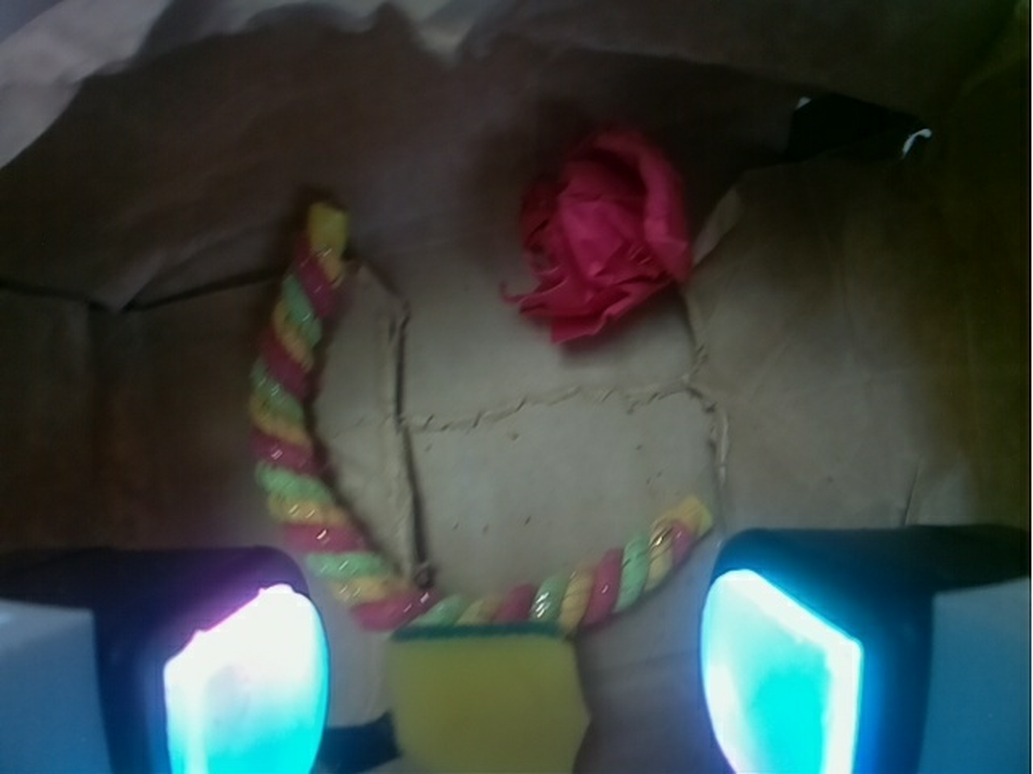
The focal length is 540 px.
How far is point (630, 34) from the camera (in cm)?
12.5
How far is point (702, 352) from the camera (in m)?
0.18
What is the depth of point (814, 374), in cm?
17.2
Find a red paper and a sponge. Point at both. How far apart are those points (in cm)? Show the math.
Red paper: pixel (601, 236), depth ≈ 14.2 cm
Sponge: pixel (486, 703), depth ≈ 12.7 cm
Difference across the image ≈ 12.2 cm
Depth difference = 14.2 − 12.7 = 1.5 cm
Distance = √(difference across the image² + depth difference²) = √(12.2² + 1.5²) = 12.3 cm
